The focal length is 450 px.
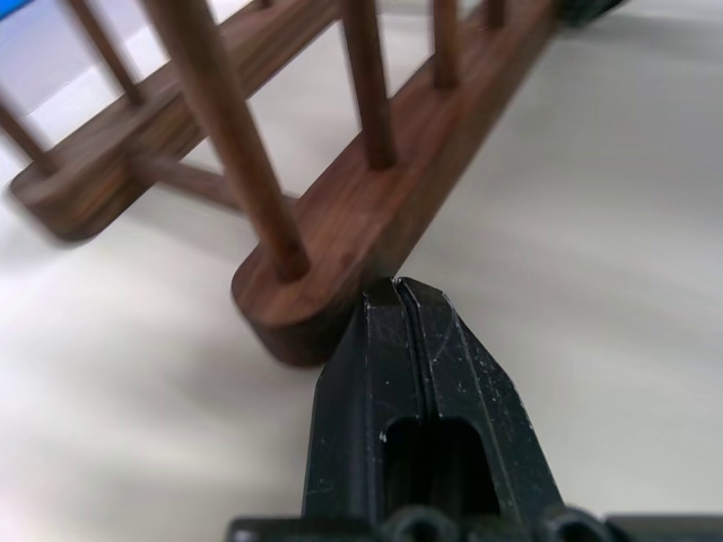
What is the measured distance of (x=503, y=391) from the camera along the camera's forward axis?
6.6cm

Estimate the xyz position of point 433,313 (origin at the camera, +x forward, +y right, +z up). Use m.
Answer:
(0.076, 0.012, -0.007)

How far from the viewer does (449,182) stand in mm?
129

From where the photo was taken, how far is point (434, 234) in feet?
0.407

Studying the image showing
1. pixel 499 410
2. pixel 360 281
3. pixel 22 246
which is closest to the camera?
pixel 499 410

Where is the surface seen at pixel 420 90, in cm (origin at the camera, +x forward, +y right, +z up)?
(13.3, 1.8, 5.5)

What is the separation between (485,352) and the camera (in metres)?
0.072

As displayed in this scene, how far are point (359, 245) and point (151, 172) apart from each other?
10.7cm

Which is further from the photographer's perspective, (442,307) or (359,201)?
(359,201)

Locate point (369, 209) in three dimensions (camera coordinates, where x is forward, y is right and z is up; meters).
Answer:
(0.105, 0.002, 0.015)

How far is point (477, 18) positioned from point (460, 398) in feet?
0.500

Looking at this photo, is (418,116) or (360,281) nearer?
(360,281)

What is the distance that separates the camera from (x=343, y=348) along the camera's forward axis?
0.254 feet

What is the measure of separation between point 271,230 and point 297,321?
1.9cm

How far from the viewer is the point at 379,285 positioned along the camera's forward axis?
8.9 cm

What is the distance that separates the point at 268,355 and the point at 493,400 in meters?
0.060

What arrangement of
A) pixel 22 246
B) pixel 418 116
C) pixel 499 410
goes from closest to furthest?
pixel 499 410
pixel 418 116
pixel 22 246

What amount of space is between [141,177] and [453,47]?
0.399 ft

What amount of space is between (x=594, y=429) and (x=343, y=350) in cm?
5.4

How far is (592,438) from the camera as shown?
8.7 cm

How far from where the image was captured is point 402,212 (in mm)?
106

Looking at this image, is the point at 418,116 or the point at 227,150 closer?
the point at 227,150

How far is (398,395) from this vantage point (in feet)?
0.200
